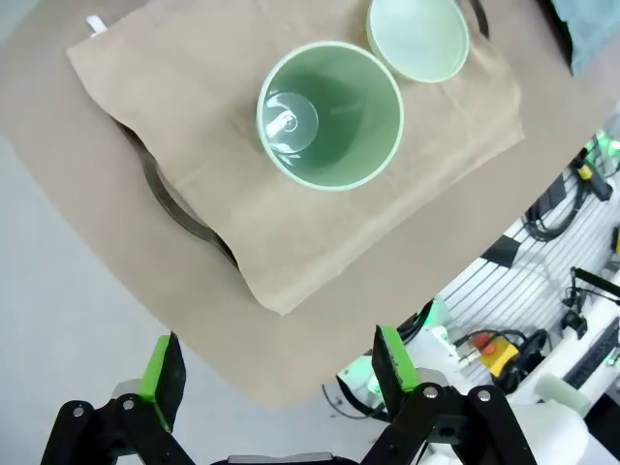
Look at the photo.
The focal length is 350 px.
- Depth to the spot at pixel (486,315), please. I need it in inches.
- around 26.7 inches
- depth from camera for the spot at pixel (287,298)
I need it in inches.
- around 15.2 inches
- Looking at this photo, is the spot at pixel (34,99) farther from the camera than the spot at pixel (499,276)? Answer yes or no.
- no
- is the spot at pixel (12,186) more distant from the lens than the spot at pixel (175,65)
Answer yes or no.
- yes
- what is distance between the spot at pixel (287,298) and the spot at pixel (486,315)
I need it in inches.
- around 20.3 inches
